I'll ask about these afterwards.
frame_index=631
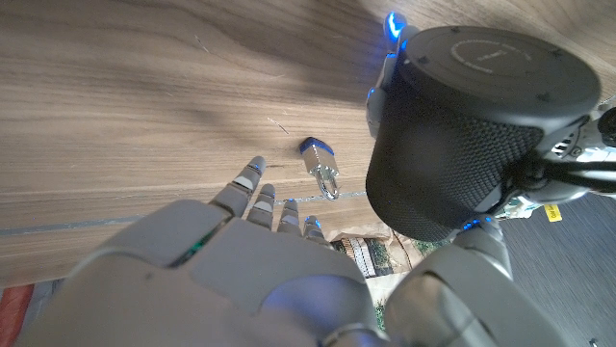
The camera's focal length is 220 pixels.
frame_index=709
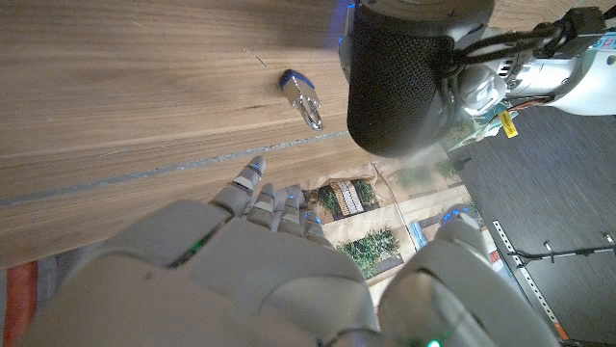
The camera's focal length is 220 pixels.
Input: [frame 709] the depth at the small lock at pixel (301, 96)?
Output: The depth is 26.9cm.
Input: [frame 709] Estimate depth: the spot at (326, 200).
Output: Approximately 71.7cm.
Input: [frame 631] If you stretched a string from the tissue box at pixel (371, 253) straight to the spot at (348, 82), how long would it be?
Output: Around 62.3cm, point to point.
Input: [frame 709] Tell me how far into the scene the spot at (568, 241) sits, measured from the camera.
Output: 167.0cm from the camera.
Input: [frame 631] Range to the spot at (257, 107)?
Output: Close to 21.3cm.
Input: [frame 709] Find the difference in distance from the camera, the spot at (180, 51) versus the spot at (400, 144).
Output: About 3.1cm.
